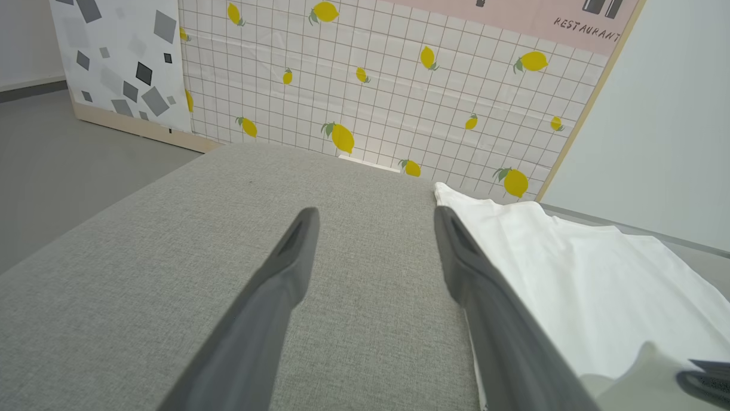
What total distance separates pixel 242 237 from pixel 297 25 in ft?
2.517

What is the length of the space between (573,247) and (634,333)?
119mm

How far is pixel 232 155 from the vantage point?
0.436 m

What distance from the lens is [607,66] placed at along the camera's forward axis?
0.733 m

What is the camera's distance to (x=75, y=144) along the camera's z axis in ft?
3.380

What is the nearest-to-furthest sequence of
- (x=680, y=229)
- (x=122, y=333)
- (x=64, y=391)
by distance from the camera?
(x=64, y=391)
(x=122, y=333)
(x=680, y=229)

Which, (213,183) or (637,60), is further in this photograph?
(637,60)

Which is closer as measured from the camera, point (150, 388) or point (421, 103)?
point (150, 388)

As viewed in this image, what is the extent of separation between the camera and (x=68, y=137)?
3.477 ft

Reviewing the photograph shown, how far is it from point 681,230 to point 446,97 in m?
1.103

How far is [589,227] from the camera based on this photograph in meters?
0.427

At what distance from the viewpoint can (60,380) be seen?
0.548ft

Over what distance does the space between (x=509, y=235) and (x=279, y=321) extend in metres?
0.340

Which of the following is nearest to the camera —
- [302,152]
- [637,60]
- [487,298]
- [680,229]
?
[487,298]

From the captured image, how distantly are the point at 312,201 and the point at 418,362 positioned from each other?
0.686 feet

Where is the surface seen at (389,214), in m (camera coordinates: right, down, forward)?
(0.030, 0.011, 0.350)

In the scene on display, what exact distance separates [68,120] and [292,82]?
1071mm

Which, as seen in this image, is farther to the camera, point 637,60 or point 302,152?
point 637,60

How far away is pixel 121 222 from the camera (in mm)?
282

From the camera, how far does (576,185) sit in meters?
1.059

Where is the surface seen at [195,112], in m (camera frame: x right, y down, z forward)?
(-0.610, -0.335, 1.022)

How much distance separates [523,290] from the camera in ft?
0.899

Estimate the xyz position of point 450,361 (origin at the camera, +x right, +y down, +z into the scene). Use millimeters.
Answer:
(63, 114, 213)
